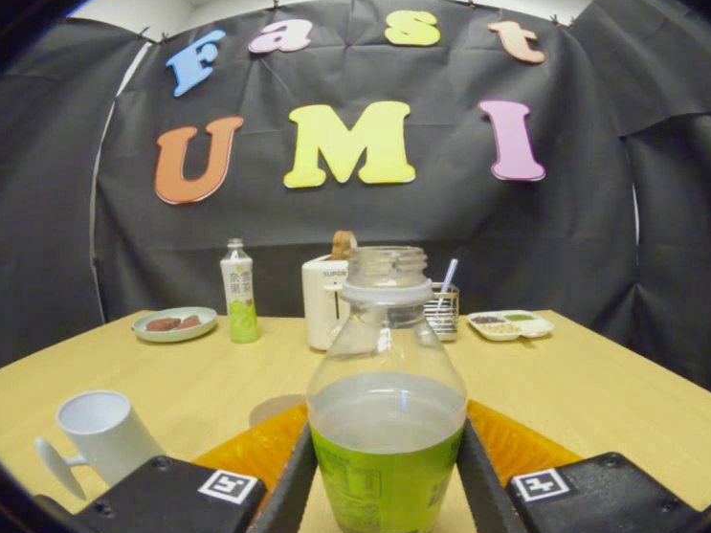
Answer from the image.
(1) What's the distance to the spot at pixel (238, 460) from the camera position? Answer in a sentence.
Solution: Seen from the camera, the spot at pixel (238, 460) lies at a depth of 0.084 m.
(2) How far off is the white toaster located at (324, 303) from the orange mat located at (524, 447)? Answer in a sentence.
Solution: A straight line from the orange mat located at (524, 447) to the white toaster located at (324, 303) would be 0.421 m long.
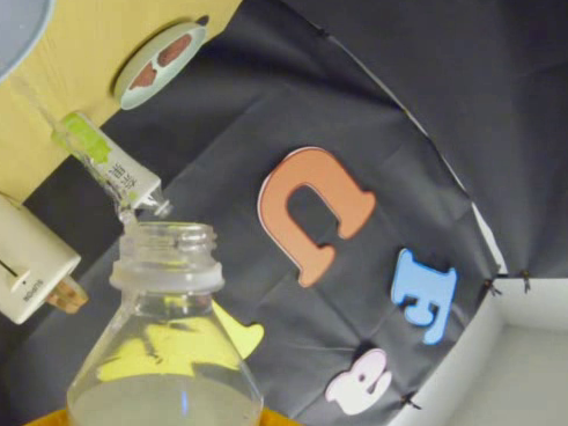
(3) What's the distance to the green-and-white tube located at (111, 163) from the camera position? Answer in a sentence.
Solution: Seen from the camera, the green-and-white tube located at (111, 163) lies at a depth of 0.473 m.
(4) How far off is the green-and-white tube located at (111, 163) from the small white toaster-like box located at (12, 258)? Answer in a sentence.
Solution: A straight line from the small white toaster-like box located at (12, 258) to the green-and-white tube located at (111, 163) would be 0.202 m long.
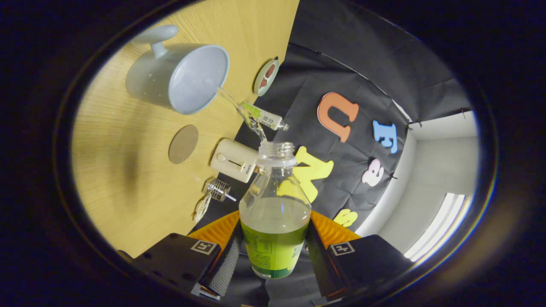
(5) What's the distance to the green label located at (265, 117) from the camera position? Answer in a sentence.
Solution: Seen from the camera, the green label located at (265, 117) lies at a depth of 0.495 m.
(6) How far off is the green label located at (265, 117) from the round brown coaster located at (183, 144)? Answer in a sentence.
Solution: A straight line from the round brown coaster located at (183, 144) to the green label located at (265, 117) would be 0.307 m long.
